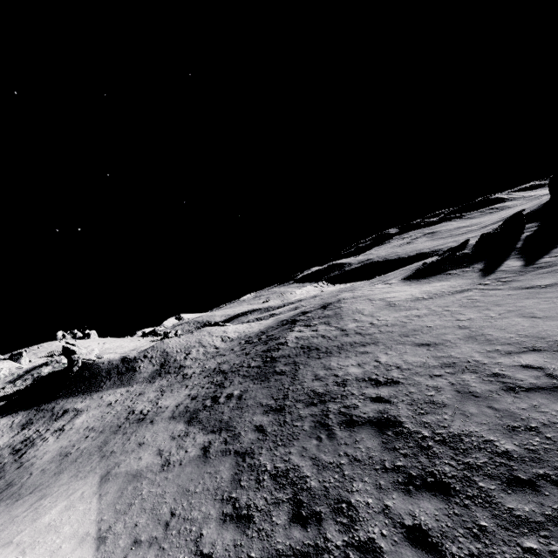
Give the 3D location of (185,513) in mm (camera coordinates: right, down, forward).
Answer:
(-2348, 5885, 6988)

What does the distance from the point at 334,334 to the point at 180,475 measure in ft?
34.8

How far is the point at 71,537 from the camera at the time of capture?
742 cm

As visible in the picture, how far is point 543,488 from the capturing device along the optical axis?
15.1 feet

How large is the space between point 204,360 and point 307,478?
842 inches

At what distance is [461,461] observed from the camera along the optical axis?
221 inches

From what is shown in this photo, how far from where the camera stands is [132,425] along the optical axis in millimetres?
15242

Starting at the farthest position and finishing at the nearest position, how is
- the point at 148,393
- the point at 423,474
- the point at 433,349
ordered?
1. the point at 148,393
2. the point at 433,349
3. the point at 423,474

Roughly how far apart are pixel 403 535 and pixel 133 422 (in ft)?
51.1

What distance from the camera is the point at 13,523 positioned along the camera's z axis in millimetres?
8789

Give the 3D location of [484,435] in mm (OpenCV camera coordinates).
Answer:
(4424, 3372, 6012)

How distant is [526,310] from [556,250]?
13044 millimetres

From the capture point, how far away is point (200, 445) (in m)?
9.88

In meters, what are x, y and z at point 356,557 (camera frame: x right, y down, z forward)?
(1.29, 4.66, 4.67)

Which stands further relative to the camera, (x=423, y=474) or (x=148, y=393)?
(x=148, y=393)

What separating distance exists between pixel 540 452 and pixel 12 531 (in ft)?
45.1

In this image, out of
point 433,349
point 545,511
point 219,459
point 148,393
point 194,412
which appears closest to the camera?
point 545,511

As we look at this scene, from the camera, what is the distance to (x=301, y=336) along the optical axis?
59.8 ft

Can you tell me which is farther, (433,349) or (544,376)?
(433,349)

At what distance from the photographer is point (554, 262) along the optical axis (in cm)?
1736

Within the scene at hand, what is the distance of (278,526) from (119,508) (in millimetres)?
5372

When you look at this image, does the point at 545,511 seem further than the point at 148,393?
No

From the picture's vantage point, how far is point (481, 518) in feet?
14.9
